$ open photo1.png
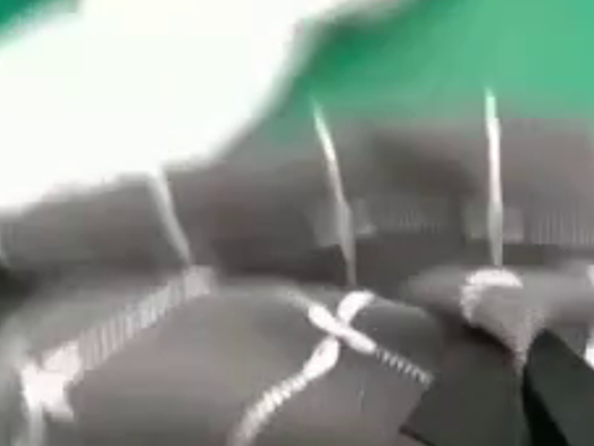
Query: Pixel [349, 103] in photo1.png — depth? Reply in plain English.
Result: 285 millimetres or so.
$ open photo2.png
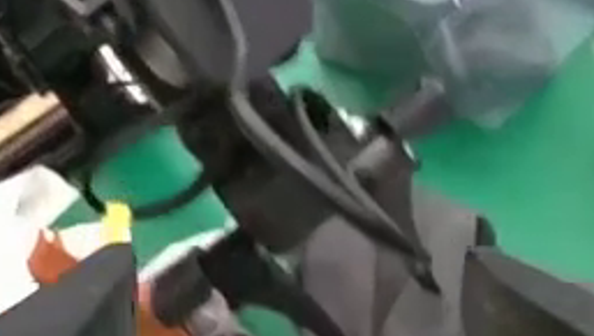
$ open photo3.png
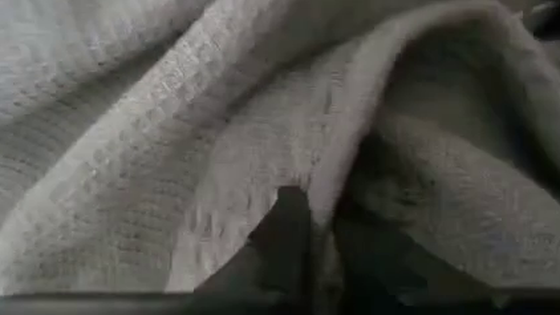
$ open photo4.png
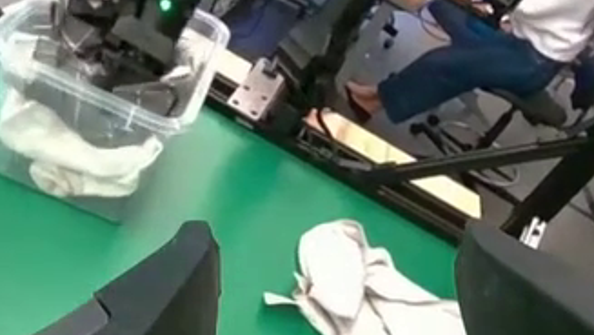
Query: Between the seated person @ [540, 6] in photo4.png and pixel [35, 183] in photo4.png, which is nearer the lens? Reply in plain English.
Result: Pixel [35, 183] in photo4.png is closer.
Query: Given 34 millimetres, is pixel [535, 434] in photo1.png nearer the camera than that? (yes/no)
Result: No
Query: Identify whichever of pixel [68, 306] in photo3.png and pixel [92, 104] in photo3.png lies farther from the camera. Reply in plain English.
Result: My answer is pixel [92, 104] in photo3.png.
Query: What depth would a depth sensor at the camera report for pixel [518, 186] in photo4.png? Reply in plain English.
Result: Somewhere near 2939 millimetres.
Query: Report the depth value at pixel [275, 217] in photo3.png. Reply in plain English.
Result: 86 millimetres or so.
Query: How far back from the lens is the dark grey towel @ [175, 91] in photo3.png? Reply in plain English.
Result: The dark grey towel @ [175, 91] in photo3.png sits about 99 millimetres away.
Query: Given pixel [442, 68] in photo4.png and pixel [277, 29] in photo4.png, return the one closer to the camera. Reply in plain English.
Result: Pixel [442, 68] in photo4.png, I think.
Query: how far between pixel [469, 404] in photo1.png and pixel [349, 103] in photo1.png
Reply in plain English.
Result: About 214 millimetres, straight-line.
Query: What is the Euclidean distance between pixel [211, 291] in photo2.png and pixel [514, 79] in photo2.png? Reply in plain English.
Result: Just about 294 millimetres.
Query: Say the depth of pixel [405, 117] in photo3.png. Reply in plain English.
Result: I'd say 99 millimetres.
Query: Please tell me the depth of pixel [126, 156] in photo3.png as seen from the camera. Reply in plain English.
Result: Around 103 millimetres.
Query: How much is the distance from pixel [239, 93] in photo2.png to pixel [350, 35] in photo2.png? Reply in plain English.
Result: Around 327 millimetres.
